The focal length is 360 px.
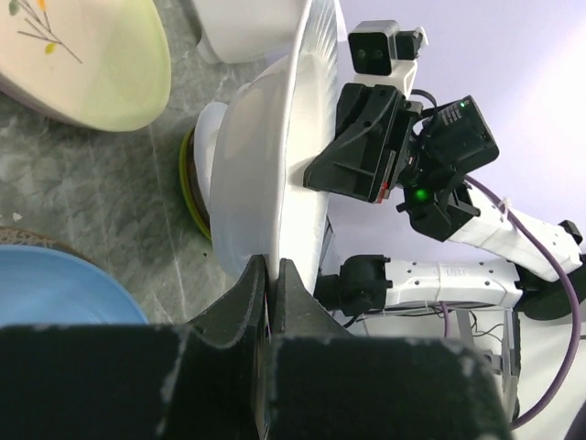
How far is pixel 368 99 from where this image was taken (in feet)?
1.023

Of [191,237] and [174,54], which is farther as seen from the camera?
[174,54]

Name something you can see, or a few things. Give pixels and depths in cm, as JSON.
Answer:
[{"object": "plate", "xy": [266, 175], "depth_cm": 14.6}]

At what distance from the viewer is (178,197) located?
378 mm

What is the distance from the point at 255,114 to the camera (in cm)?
17.0

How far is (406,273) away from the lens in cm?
55.2

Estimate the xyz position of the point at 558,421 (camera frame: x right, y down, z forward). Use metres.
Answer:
(0.601, 0.448, 0.802)

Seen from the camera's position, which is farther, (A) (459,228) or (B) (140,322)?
(A) (459,228)

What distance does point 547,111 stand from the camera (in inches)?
26.78

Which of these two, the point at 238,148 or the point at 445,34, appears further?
the point at 445,34

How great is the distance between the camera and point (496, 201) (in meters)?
0.451

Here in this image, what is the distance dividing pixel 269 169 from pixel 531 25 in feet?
2.394

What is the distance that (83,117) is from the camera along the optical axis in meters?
0.235

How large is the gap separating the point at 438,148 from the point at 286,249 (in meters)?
0.216

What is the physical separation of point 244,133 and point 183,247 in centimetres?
22.9

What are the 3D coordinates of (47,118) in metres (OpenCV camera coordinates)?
(-0.179, -0.076, 0.259)

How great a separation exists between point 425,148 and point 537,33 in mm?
473

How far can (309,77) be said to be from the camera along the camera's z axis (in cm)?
22.5
